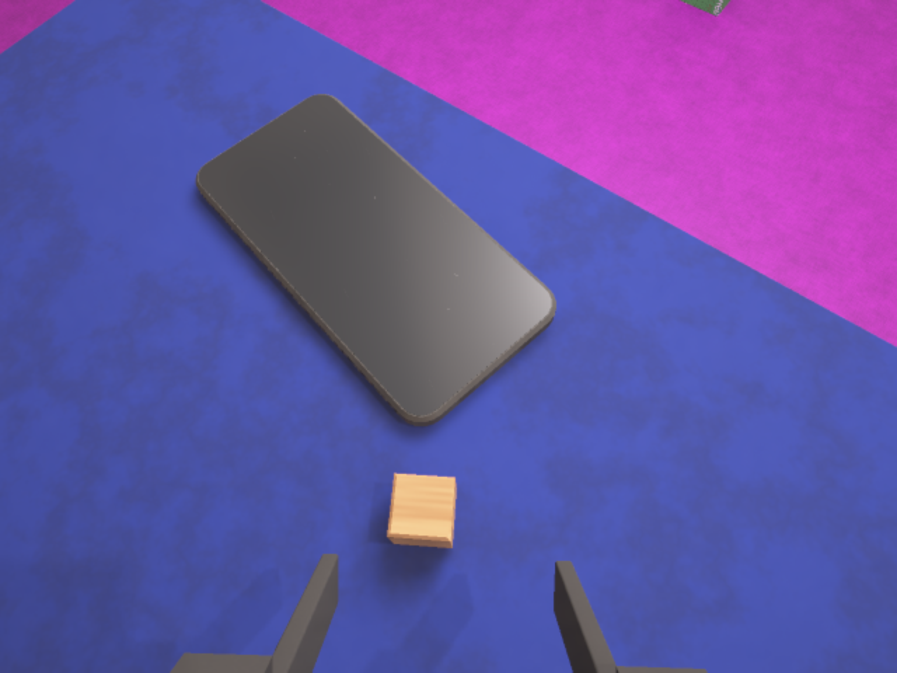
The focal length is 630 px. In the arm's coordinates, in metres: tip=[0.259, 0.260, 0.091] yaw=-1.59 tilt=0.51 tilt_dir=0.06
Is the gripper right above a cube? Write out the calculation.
Cube: pixel (422, 511)
Spot straight below the gripper: (453, 594)
Offset right in the image ≈ -0.009 m
Offset up in the image ≈ 0.023 m
Image right, in the arm's axes = (cos(yaw), sin(yaw)) = (cos(-1.59), sin(-1.59)) = (-0.019, -1.000)
Image up, in the arm's axes = (-sin(yaw), cos(yaw)) = (1.000, -0.019)
Move = offset right × image right + offset up × image up = -0.009 × (-0.019, -1.000) + 0.023 × (1.000, -0.019) = (0.023, 0.009) m
Target = tip + move = (0.259, 0.260) + (0.023, 0.009) = (0.282, 0.269) m
Length of the move = √(0.023² + 0.009²) = 0.025 m
Lined up (within 0.02 m)? 0.025 ≥ 0.02, so no
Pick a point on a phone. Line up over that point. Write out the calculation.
Phone: pixel (377, 257)
Spot straight below the gripper: (453, 594)
Offset right in the image ≈ -0.032 m
Offset up in the image ≈ 0.122 m
Image right, in the arm's axes = (cos(yaw), sin(yaw)) = (cos(-1.59), sin(-1.59)) = (-0.019, -1.000)
Image up, in the arm's axes = (-sin(yaw), cos(yaw)) = (1.000, -0.019)
Move = offset right × image right + offset up × image up = -0.032 × (-0.019, -1.000) + 0.122 × (1.000, -0.019) = (0.123, 0.030) m
Target = tip + move = (0.259, 0.260) + (0.123, 0.030) = (0.382, 0.290) m
Length of the move = √(0.123² + 0.030²) = 0.127 m
Lined up to begin with (within 0.02 m)? 0.127 ≥ 0.02, so no
